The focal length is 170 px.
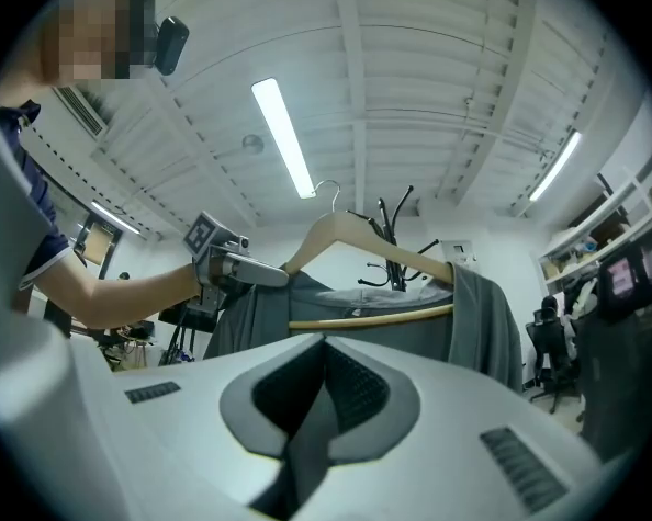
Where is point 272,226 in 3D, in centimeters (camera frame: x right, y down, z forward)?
(-86.6, -55.3, 257.7)

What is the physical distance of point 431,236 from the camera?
6.101 feet

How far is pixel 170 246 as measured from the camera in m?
2.892

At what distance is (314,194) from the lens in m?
1.673

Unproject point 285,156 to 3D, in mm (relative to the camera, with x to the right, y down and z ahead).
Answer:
(-337, -884, 1232)

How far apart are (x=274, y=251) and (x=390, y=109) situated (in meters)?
2.207

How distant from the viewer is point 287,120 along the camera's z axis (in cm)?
94.4

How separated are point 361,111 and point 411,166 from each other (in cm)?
97.1

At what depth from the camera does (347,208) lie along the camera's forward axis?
8.053 feet

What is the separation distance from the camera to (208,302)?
21.7 centimetres

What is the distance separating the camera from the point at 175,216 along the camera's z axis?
2522mm

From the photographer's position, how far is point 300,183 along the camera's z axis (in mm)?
1526

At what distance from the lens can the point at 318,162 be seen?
1.716m

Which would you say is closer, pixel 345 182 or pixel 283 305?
pixel 283 305

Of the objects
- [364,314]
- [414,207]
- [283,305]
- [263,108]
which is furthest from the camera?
[414,207]

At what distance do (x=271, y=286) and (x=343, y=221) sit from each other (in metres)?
0.142

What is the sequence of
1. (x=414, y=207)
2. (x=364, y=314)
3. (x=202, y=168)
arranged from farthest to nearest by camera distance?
(x=414, y=207)
(x=202, y=168)
(x=364, y=314)

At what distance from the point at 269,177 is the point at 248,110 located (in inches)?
33.58

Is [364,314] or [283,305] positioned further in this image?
[283,305]

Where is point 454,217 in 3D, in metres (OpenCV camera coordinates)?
(1.774, -0.572, 1.905)

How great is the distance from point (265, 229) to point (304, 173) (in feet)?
4.704

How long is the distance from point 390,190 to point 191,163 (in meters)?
2.676

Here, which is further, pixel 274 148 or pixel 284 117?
pixel 274 148
